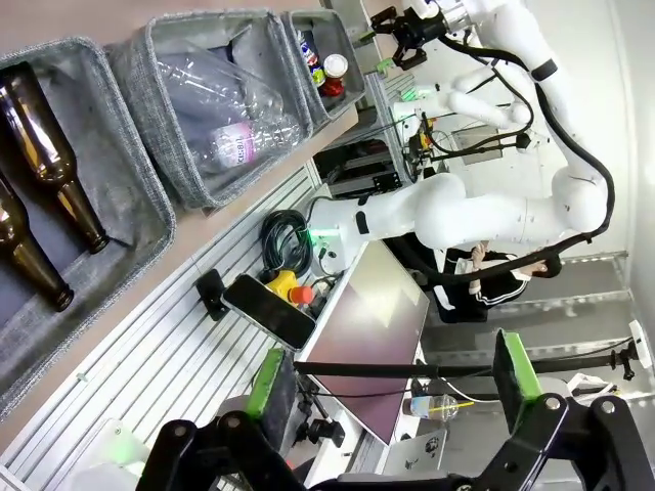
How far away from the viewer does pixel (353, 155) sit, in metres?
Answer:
2.528 m.
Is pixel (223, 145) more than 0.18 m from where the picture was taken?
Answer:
Yes.
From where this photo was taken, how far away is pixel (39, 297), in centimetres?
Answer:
26.5 cm.
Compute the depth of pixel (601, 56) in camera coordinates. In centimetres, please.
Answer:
218.9 cm.
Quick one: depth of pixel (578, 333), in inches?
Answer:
109.7 in.
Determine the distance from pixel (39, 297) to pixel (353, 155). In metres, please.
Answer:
2.413 m.
